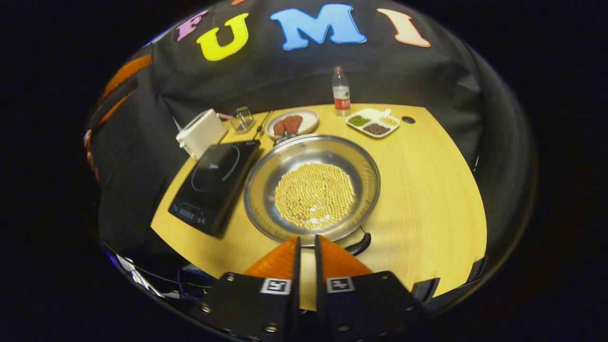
**Question:** Tell me the distance between the camera and the point at (372,84). Use a full sentence.
**Answer:** The point at (372,84) lies at roughly 0.494 meters from the camera.

**Question:** Tell me the distance between the camera and the point at (421,216). Use a full sentence.
**Answer:** The point at (421,216) lies at roughly 0.241 meters from the camera.

**Question:** Tell me the distance between the camera and the point at (201,222). Use a full sentence.
**Answer:** The point at (201,222) lies at roughly 0.282 meters from the camera.

**Question:** Tell me the distance between the camera and the point at (316,77). Use a full sentence.
**Answer:** The point at (316,77) lies at roughly 0.533 meters from the camera.

**Question:** Tell me the distance between the camera and the point at (192,198). Use a full sentence.
**Answer:** The point at (192,198) lies at roughly 0.339 meters from the camera.

**Question:** Tell me the distance between the camera and the point at (182,177). Use a full sentence.
**Answer:** The point at (182,177) lies at roughly 0.554 meters from the camera.

